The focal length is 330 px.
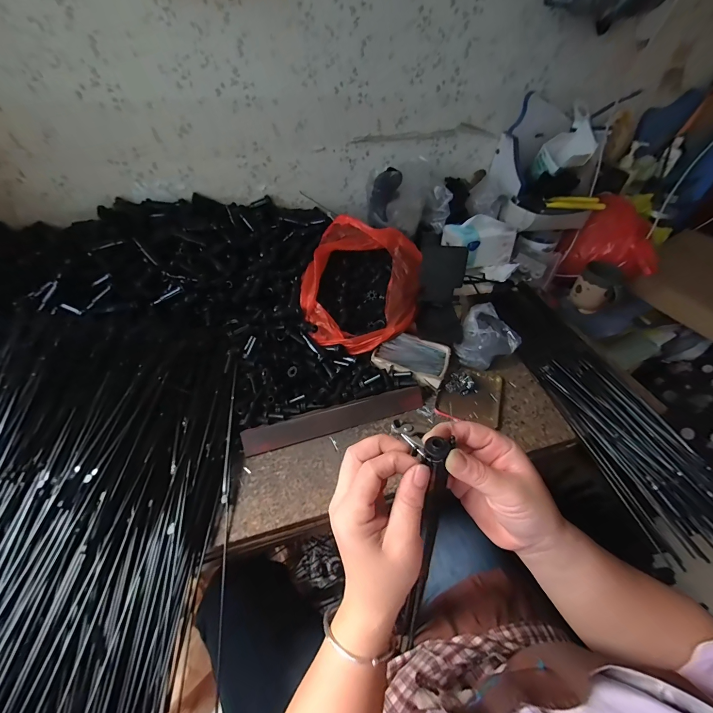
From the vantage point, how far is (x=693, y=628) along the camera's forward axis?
256mm

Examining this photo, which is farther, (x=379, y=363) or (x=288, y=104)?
(x=288, y=104)

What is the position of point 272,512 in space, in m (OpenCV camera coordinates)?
(-0.109, 0.203, 0.429)

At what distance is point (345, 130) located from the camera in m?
0.710

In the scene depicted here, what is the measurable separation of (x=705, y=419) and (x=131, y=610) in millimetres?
1488

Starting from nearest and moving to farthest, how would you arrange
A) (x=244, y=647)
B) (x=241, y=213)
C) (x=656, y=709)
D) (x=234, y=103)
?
(x=656, y=709) < (x=244, y=647) < (x=234, y=103) < (x=241, y=213)

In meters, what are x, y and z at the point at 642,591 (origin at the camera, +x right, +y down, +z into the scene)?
(0.225, 0.185, 0.260)

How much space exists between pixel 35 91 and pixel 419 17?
672 millimetres

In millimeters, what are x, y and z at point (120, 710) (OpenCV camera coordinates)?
(-212, 317, 297)

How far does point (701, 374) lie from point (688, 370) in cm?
3.1

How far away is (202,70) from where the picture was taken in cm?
57.9

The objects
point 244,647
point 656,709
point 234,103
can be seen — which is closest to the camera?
point 656,709

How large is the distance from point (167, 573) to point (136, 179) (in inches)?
27.98

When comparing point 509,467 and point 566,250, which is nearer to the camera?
point 509,467

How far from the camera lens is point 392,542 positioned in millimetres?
224

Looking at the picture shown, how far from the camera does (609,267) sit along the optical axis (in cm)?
77.3

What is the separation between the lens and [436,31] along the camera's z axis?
2.080 ft

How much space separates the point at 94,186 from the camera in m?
0.650

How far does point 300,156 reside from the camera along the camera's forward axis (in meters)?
0.721

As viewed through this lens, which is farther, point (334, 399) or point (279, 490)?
point (334, 399)

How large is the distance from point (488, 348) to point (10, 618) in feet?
2.195

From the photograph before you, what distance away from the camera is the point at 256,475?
46.2cm

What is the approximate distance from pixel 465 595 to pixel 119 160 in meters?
0.974
